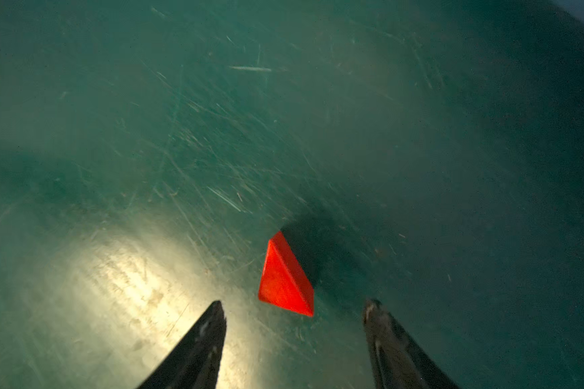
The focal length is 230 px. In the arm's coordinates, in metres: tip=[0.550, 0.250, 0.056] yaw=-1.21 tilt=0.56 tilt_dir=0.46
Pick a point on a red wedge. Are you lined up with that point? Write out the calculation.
Red wedge: pixel (284, 278)
Spot straight below the gripper: (300, 318)
Gap right in the image ~ -0.008 m
Gap up in the image ~ 0.017 m
Image right, in the arm's axes = (cos(yaw), sin(yaw)) = (cos(-1.21), sin(-1.21)) = (0.353, -0.936)
Image up, in the arm's axes = (-sin(yaw), cos(yaw)) = (0.936, 0.353)
Move = gap right * image right + gap up * image up = -0.008 * (0.353, -0.936) + 0.017 * (0.936, 0.353) = (0.013, 0.013) m
Target = tip + move = (0.550, 0.250) + (0.013, 0.013) = (0.563, 0.263) m
Length of the move = sqrt(0.013**2 + 0.013**2) = 0.018 m
Lined up (within 0.02 m)? 0.018 < 0.02, so yes
